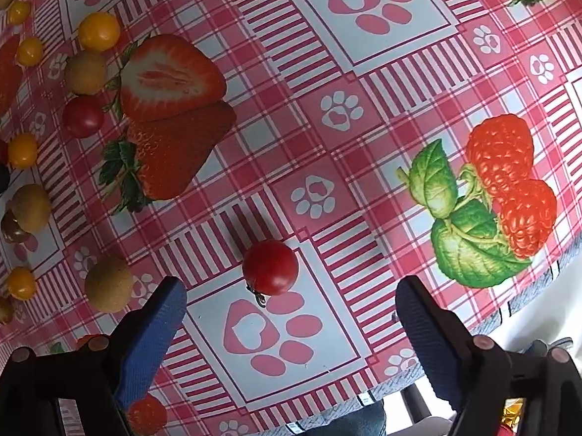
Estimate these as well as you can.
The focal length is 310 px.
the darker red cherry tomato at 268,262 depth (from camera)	11.7 centimeters
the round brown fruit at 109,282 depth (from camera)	12.0 centimeters
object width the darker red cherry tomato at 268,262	2.2 centimeters
